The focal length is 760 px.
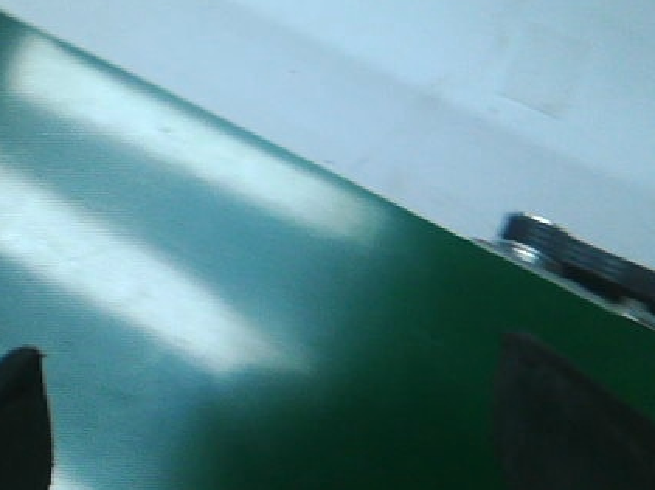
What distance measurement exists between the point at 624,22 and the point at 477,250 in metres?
0.166

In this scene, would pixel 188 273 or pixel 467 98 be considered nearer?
pixel 188 273

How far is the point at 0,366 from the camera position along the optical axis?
4.04 inches

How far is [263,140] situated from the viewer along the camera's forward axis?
0.266 m

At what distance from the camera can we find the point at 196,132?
266 millimetres

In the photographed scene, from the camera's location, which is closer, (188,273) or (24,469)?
(24,469)

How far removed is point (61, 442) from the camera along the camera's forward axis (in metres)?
0.247

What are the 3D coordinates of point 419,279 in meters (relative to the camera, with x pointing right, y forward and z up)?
(0.031, 0.260, -0.011)

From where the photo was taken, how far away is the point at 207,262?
25.9 cm

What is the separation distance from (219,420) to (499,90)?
0.642 ft

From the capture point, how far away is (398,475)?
0.250 m

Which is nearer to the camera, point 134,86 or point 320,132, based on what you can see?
point 134,86

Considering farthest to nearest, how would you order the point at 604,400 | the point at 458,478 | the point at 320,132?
the point at 320,132 → the point at 458,478 → the point at 604,400

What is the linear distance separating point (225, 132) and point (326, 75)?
94mm

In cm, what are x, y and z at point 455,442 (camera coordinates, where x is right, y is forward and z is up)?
(4.0, 25.2, -6.2)

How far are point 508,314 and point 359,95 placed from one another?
13.1 cm

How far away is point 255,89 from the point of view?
34.1cm

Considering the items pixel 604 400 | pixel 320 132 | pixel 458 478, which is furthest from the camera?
pixel 320 132

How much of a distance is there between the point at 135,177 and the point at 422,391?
12.0 cm

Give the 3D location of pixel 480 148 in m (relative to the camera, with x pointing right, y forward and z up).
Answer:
(0.067, 0.342, 0.043)

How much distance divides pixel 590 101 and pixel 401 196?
9.7 cm

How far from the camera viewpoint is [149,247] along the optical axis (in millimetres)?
259

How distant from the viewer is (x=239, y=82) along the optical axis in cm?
34.1
